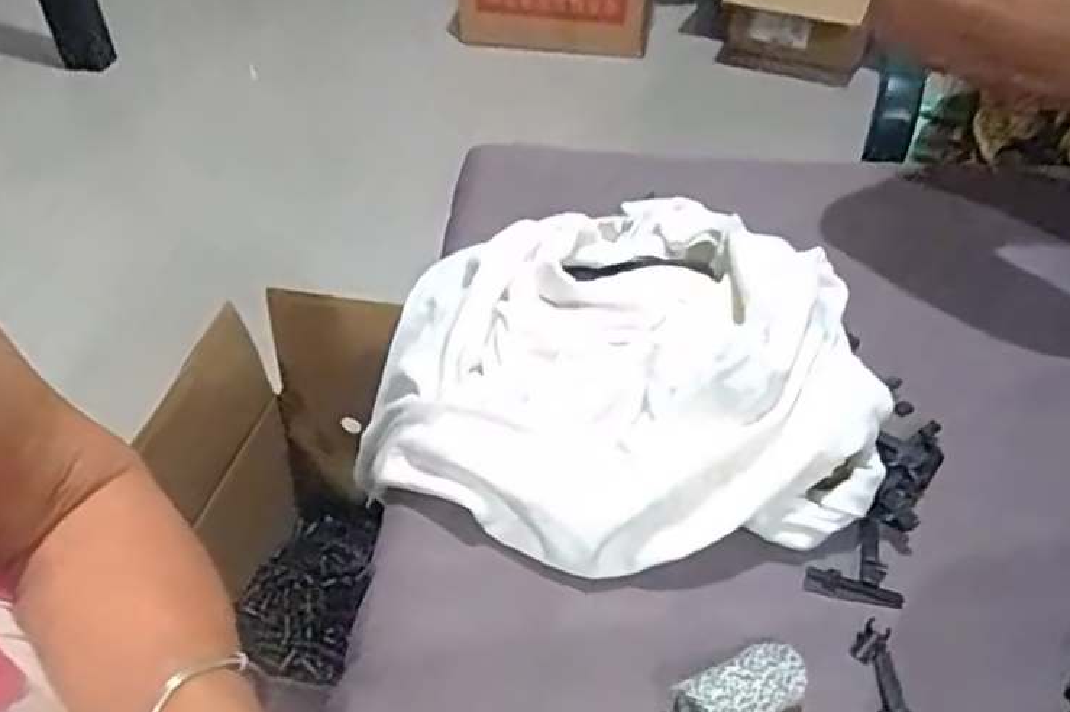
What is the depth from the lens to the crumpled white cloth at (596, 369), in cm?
38.1
